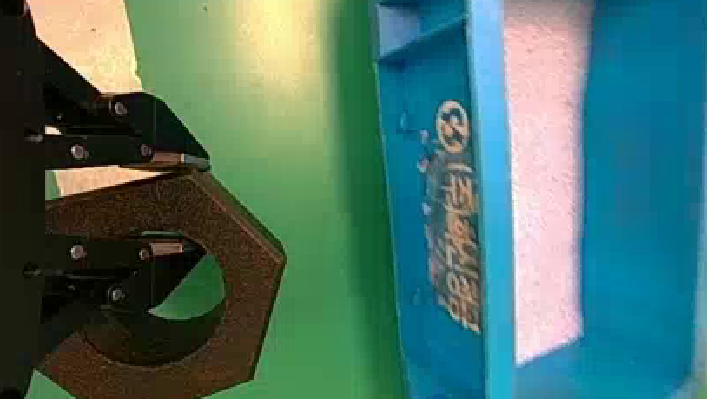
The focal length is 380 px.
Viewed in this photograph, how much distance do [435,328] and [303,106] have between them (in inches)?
7.27

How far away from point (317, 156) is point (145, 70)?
0.11 m

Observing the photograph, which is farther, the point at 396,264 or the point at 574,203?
the point at 574,203

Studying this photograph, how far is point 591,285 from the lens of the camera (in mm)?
363

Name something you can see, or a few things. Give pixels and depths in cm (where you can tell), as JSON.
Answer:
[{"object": "nut", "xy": [254, 281]}, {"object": "bin", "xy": [495, 207], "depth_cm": 18.7}]

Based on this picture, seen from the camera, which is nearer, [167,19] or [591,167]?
[167,19]

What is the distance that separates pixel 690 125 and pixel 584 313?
0.651ft

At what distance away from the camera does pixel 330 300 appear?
0.27 meters

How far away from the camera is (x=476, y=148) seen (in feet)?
0.59

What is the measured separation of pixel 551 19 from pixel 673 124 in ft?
0.41

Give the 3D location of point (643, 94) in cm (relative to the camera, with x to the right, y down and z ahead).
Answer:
(23.6, -8.5, 29.8)

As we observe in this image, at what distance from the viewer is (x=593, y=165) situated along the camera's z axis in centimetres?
34.3

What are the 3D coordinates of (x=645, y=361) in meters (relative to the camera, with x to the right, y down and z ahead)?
(0.264, 0.147, 0.329)

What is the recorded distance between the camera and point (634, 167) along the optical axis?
312 mm

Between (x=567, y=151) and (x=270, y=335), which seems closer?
(x=270, y=335)

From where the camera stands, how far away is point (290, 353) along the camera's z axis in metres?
0.26

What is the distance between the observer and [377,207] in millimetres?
274

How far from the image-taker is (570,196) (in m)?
0.35
